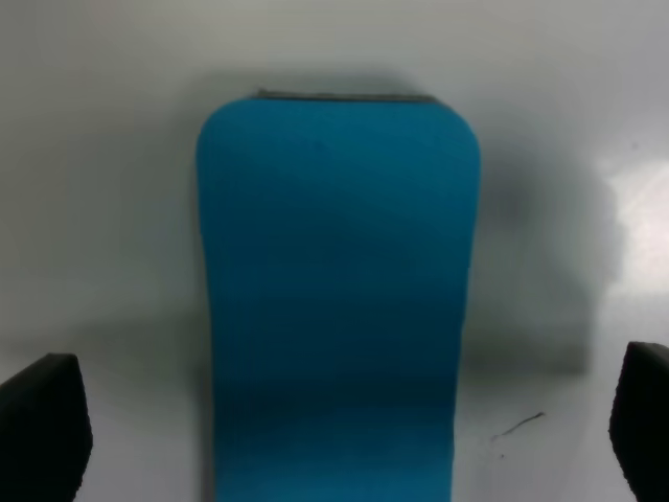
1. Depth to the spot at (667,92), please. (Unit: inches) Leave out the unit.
5.5
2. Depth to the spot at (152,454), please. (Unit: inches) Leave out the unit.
6.4
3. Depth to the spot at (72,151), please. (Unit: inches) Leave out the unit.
5.8
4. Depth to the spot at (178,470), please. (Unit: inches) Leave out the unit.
6.5
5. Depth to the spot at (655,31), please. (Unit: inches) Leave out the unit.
5.4
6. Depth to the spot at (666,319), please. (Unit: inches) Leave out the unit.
5.8
